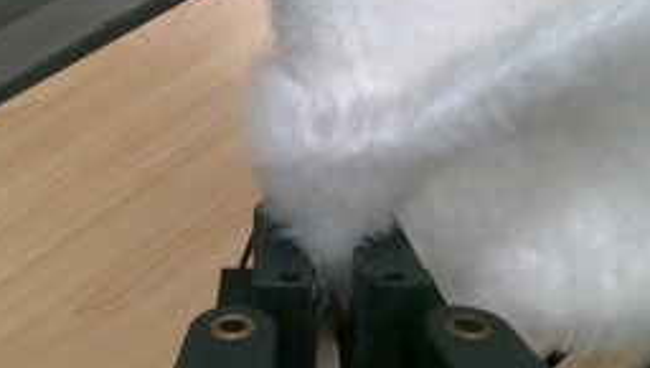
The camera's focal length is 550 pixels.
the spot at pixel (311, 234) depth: 9.6 cm.
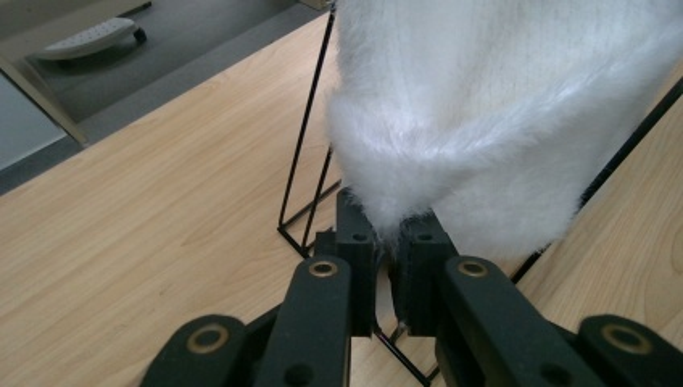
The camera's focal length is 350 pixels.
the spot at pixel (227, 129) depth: 36.7 cm.
